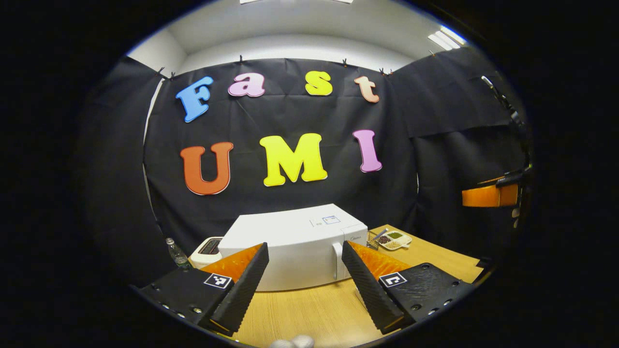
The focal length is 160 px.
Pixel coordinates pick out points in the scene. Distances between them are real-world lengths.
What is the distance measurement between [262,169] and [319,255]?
0.552 metres

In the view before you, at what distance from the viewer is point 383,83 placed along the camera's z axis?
0.875m

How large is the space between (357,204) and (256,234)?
2.145ft

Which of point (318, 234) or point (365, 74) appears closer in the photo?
point (318, 234)

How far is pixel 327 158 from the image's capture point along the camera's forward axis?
0.838 metres

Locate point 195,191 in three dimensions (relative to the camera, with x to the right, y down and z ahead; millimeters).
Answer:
(-564, 88, 627)

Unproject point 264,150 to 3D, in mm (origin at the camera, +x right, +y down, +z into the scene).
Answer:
(-221, -147, 758)

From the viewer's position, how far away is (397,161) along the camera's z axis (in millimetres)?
873

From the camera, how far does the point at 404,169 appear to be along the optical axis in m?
0.862

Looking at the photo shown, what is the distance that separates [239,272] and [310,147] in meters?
0.782

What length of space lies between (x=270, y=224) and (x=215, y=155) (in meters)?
0.511

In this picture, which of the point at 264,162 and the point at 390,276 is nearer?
the point at 390,276

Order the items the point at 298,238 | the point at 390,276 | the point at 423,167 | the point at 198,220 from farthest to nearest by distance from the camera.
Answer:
the point at 423,167, the point at 198,220, the point at 298,238, the point at 390,276

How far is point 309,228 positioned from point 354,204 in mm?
535

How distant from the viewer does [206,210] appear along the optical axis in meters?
0.643

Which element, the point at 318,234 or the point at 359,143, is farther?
the point at 359,143

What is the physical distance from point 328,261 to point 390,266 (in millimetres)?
326

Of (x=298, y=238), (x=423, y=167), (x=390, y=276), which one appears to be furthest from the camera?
(x=423, y=167)

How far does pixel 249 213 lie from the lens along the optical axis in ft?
2.370

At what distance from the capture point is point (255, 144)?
744 millimetres

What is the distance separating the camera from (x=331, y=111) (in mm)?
850

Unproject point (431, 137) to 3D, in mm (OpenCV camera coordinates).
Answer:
(843, -301, 772)

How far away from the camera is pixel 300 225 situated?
0.411 meters
